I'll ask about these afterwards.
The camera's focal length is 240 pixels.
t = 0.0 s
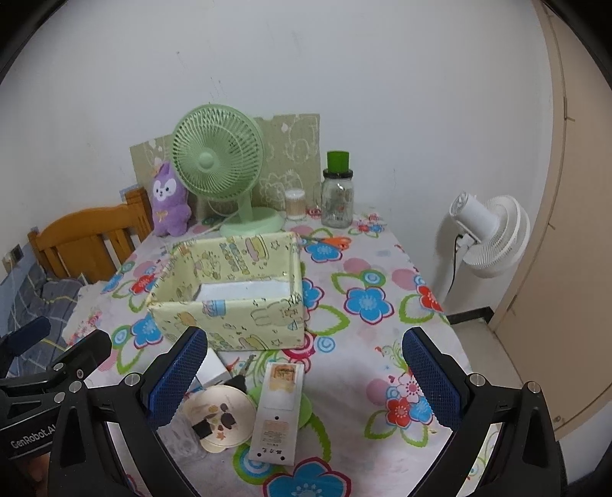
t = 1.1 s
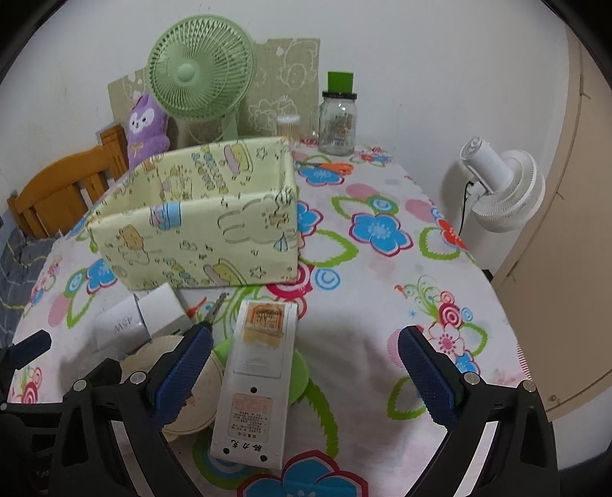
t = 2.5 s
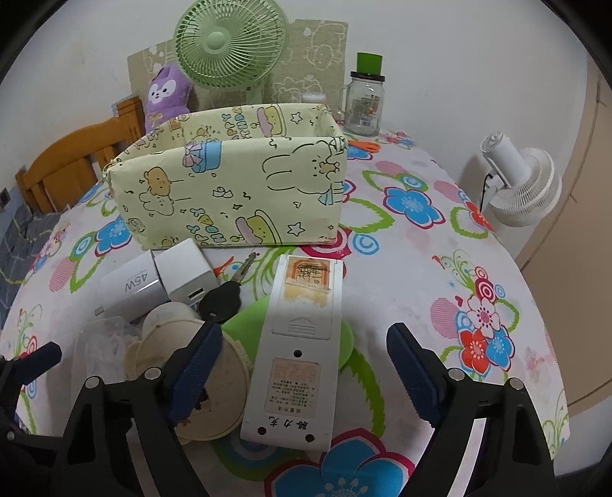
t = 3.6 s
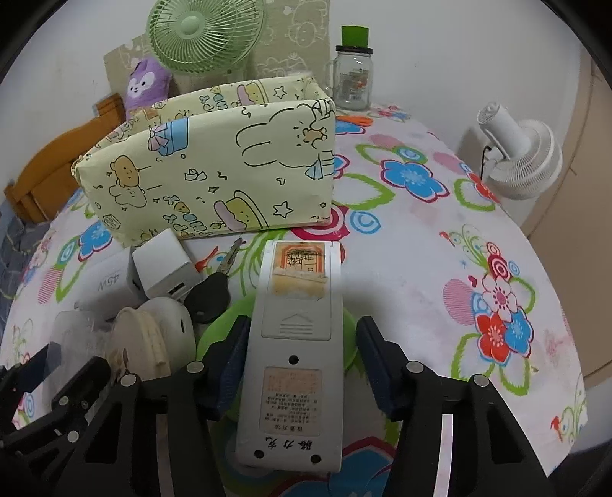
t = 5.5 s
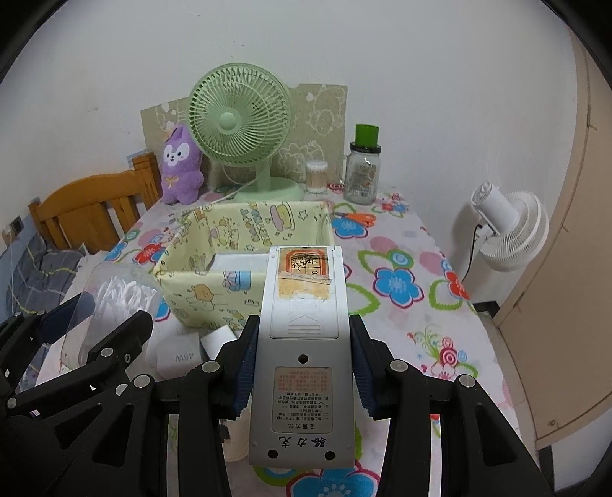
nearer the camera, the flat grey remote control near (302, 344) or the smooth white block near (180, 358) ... the flat grey remote control
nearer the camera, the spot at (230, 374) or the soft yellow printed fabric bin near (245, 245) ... the spot at (230, 374)
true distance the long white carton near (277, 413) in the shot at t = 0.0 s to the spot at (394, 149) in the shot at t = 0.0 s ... 701 millimeters
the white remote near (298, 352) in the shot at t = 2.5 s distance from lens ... 117 millimeters
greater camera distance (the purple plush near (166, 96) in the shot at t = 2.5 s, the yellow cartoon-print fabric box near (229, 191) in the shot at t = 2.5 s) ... the purple plush
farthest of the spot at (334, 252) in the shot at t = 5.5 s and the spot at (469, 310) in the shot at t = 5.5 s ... the spot at (469, 310) in the shot at t = 5.5 s
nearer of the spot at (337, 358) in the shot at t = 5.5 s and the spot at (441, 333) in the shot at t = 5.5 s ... the spot at (337, 358) in the shot at t = 5.5 s
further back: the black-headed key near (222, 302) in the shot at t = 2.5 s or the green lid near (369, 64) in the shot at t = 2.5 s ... the green lid
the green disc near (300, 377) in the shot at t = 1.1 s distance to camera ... 156 millimeters
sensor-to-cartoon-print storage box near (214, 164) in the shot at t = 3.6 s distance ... 125 millimeters
